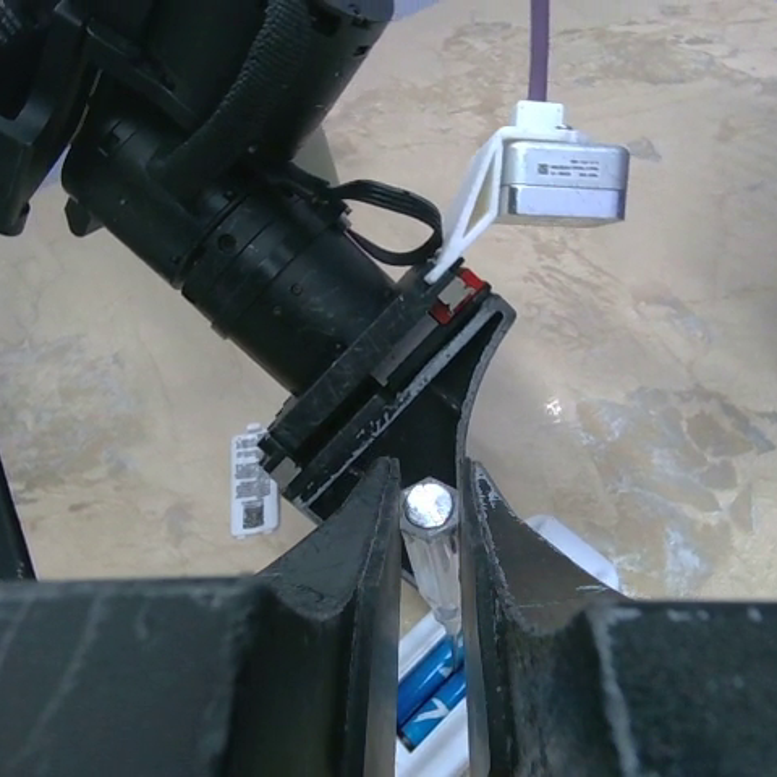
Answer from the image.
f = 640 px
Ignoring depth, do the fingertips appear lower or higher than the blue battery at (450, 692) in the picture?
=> higher
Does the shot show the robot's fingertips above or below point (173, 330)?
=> below
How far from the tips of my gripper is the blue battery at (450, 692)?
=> 0.12 meters
